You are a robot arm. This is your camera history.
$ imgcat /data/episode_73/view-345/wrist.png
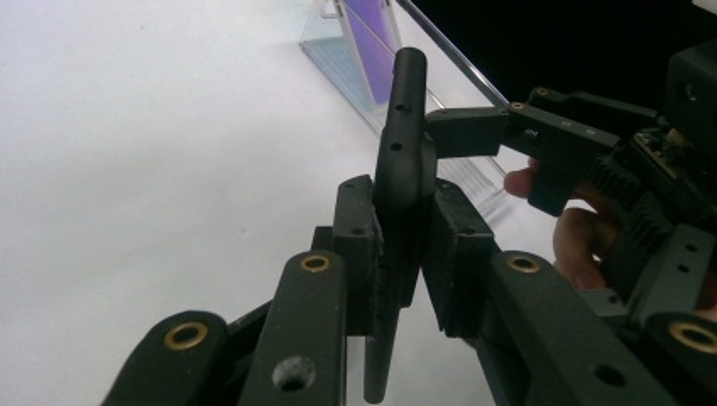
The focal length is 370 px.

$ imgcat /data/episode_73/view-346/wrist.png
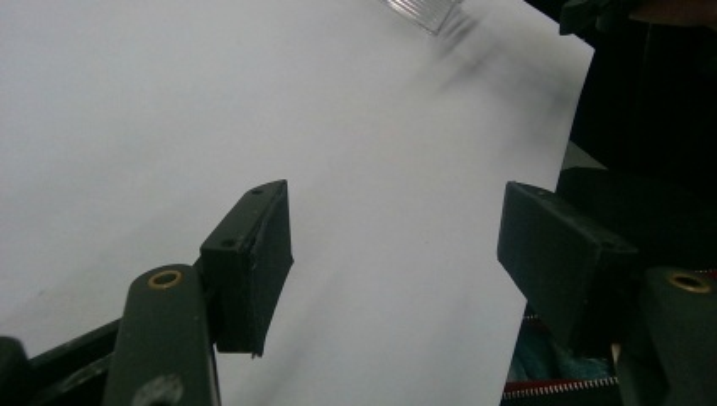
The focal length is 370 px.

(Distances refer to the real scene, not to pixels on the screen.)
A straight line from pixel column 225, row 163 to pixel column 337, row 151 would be 68 millimeters long.
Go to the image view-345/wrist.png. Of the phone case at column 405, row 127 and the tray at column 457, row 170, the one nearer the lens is the phone case.
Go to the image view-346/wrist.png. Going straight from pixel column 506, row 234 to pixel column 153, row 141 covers 176 millimeters.
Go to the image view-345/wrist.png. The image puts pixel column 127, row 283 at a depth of 199 millimeters.
